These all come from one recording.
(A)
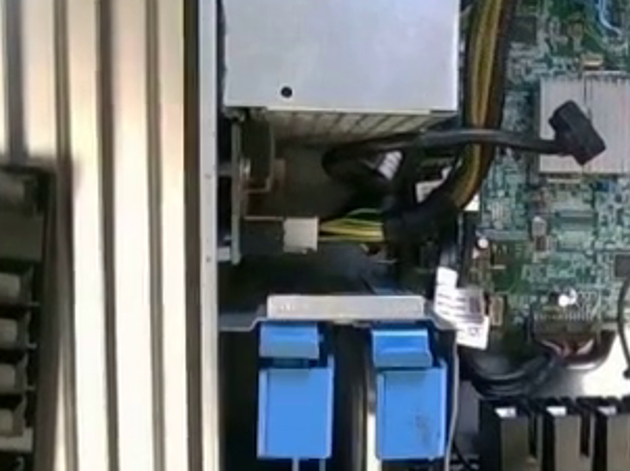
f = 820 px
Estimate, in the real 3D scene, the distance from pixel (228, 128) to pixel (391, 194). That's roughly 12.9 cm.
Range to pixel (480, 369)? 36.8 cm.
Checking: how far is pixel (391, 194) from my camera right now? That's 35.6 cm.
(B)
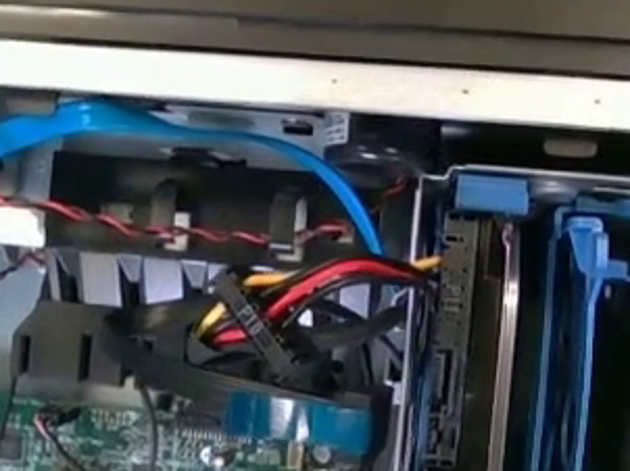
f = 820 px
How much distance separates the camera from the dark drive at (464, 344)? Its depth is about 19.2 cm.
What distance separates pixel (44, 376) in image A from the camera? That's 38.7 cm.
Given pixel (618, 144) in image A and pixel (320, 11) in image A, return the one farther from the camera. Pixel (618, 144) in image A is further away.
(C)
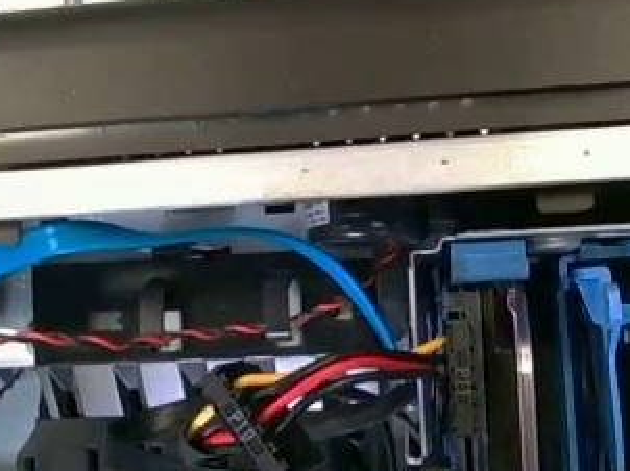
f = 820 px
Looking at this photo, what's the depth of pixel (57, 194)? The depth is 18.1 cm.
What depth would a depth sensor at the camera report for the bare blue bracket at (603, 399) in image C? 19.7 cm or so.
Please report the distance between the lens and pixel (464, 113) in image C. Maybe 16.6 cm.
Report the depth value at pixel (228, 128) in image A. I'd say 24.2 cm.
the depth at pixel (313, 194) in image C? About 17.0 cm from the camera.
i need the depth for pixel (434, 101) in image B The camera is 17.8 cm from pixel (434, 101) in image B.
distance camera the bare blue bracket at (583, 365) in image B Maybe 20.8 cm.
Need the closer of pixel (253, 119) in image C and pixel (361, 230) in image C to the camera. Pixel (253, 119) in image C is in front.
